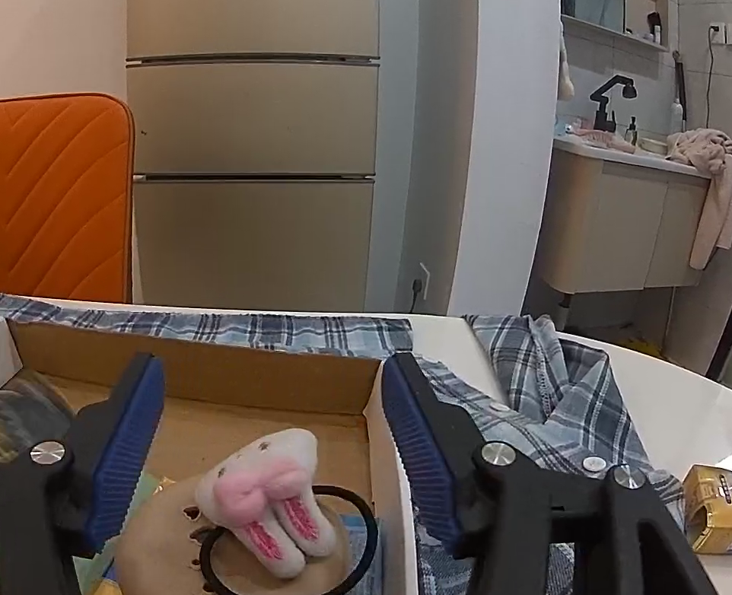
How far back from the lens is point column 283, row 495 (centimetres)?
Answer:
Approx. 13.4 centimetres
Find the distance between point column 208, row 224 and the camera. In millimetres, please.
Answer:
Approx. 927 millimetres
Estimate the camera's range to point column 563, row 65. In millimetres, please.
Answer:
Approx. 1030 millimetres
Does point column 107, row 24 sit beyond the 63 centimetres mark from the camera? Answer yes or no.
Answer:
Yes
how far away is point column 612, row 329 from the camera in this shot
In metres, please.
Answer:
Approx. 1.946 metres
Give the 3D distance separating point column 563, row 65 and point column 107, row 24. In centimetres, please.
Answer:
Approx. 132.9 centimetres
